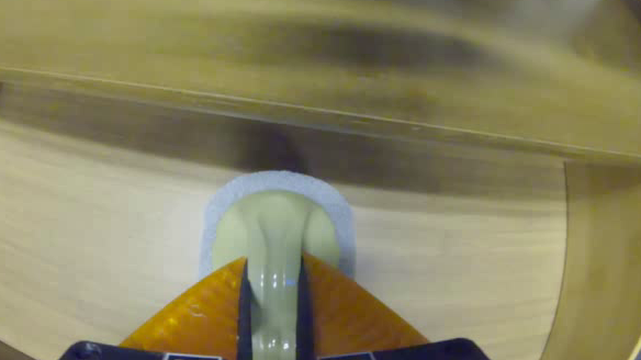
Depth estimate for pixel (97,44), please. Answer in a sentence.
It's 102 millimeters away.
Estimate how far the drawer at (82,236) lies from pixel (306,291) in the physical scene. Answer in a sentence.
It's about 165 millimeters.
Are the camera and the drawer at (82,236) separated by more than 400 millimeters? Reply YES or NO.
NO
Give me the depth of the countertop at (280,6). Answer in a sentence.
The countertop at (280,6) sits about 116 millimeters away.
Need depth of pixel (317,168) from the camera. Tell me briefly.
Looks like 218 millimeters.
